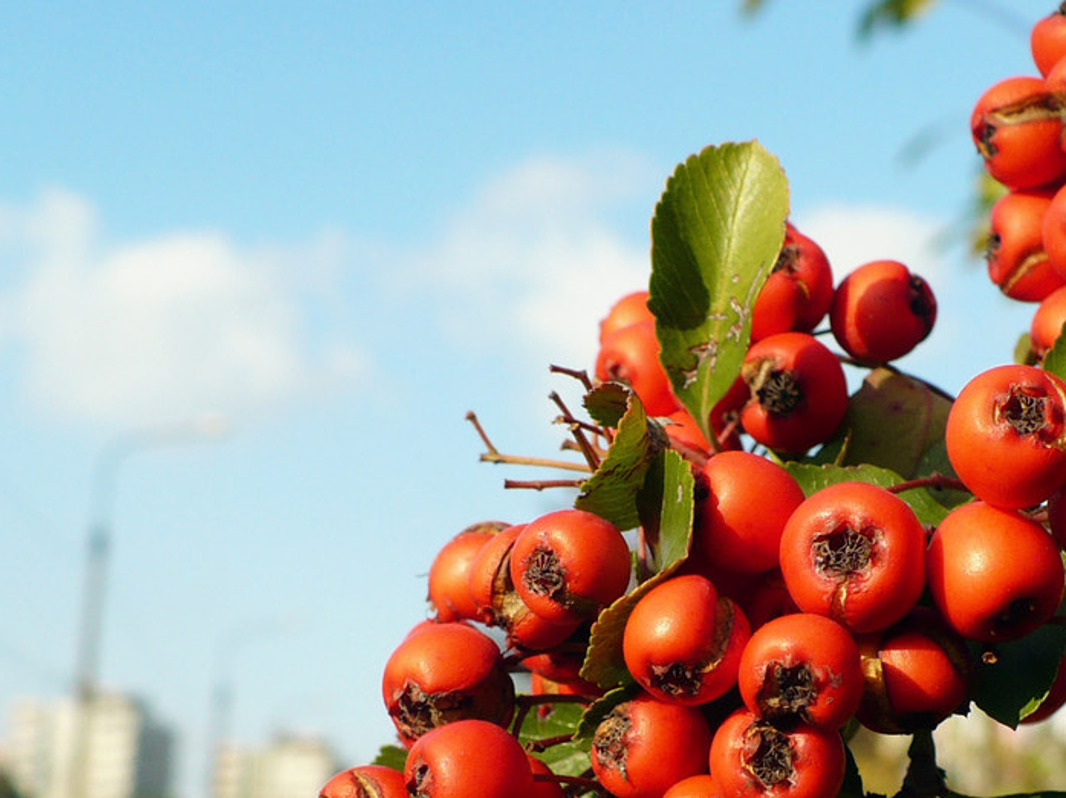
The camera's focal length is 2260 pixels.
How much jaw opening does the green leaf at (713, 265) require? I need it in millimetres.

8

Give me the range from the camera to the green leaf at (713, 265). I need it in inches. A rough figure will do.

6

